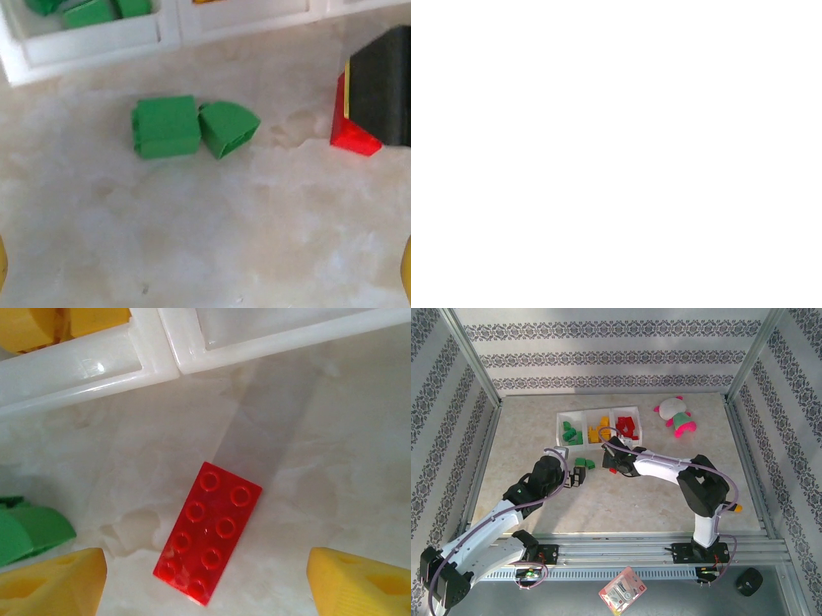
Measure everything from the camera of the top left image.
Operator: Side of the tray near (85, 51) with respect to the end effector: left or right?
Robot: Left.
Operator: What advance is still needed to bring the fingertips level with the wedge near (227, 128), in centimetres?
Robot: 16.0 centimetres.
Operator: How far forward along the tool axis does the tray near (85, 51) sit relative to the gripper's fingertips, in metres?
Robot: 0.190 metres.
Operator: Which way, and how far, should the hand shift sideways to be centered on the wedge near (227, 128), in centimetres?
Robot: Right 1.6 centimetres.
